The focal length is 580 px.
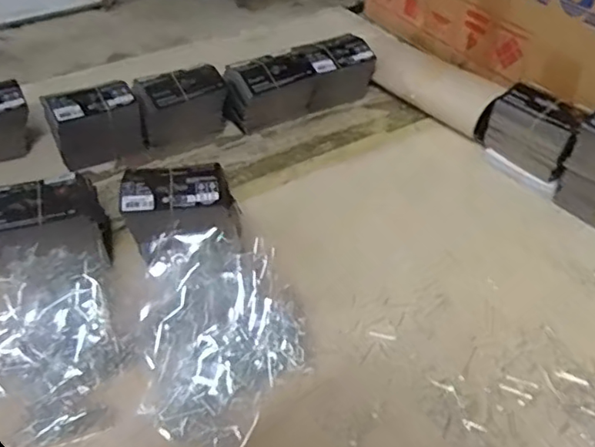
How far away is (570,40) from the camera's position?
74.4 centimetres

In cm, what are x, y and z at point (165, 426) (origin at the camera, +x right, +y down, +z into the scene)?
(-10.5, 16.1, 45.7)

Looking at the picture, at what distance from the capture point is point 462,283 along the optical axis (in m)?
0.584

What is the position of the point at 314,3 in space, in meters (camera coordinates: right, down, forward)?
(0.032, -0.414, 1.088)

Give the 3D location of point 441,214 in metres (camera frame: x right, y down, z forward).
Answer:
(0.162, -0.010, 0.656)

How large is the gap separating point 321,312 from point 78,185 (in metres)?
0.266

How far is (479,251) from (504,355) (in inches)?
5.10

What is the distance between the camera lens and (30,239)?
0.532 m

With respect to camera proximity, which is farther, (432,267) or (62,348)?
(432,267)

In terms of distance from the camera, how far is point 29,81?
847mm

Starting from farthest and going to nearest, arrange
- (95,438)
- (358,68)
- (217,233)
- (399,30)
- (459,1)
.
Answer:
(399,30) > (459,1) > (358,68) > (217,233) > (95,438)

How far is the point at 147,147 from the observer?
72.5 centimetres

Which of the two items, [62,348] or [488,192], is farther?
[488,192]

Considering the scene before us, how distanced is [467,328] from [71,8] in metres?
0.889

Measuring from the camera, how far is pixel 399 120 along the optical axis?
0.794 metres

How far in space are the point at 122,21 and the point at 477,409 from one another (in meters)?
0.886

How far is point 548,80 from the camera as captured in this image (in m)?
0.788

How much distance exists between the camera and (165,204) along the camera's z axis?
0.558 meters

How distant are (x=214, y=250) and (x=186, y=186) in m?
0.071

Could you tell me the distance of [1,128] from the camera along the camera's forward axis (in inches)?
26.66

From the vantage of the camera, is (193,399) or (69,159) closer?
(193,399)

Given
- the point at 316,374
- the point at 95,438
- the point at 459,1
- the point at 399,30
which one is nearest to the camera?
the point at 95,438

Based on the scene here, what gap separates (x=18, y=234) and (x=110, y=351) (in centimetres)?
14.1
